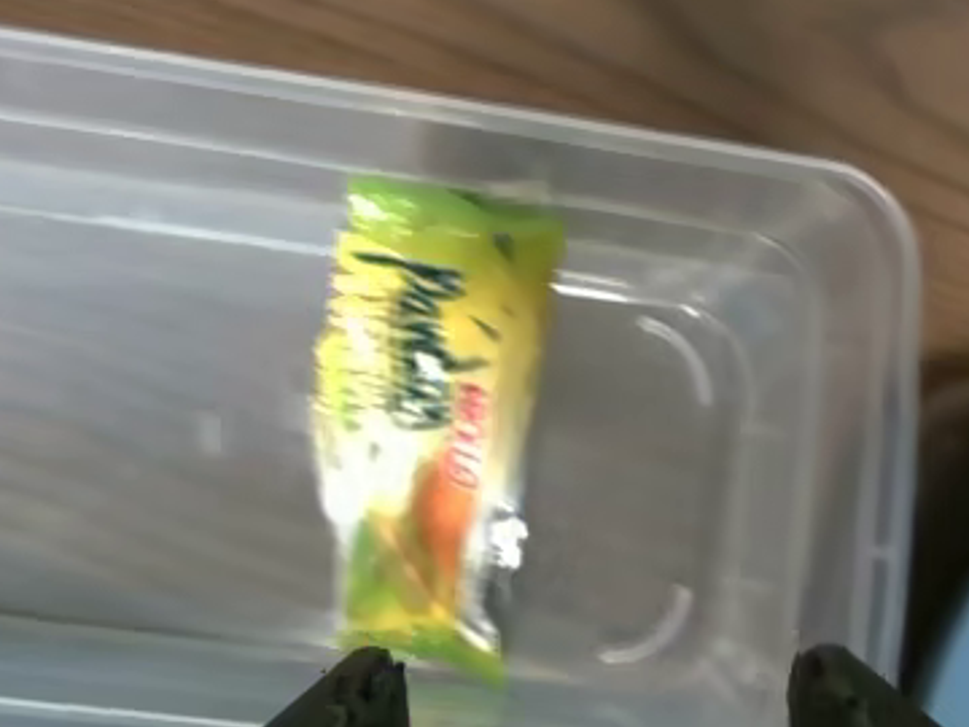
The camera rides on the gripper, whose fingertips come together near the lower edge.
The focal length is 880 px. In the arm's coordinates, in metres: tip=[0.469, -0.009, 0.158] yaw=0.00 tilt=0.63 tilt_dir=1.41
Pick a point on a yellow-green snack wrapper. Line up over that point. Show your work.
Yellow-green snack wrapper: pixel (429, 424)
Going straight down, the gripper lands at: (522, 590)
Gap right in the picture ≈ -0.025 m
Gap up in the picture ≈ 0.041 m
Picture right, in the arm's axes = (cos(yaw), sin(yaw)) = (cos(0.00), sin(0.00)) = (1.000, 0.000)
Picture up, in the arm's axes = (-sin(yaw), cos(yaw)) = (0.000, 1.000)
Move = gap right · picture right + gap up · picture up = -0.025 · (1.000, 0.000) + 0.041 · (0.000, 1.000) = (-0.025, 0.041) m
New position = tip + move = (0.469, -0.009) + (-0.025, 0.041) = (0.444, 0.032) m
Distance to move = √((-0.025)² + 0.041²) = 0.048 m
Lined up to begin with (within 0.02 m)? 0.048 ≥ 0.02, so no
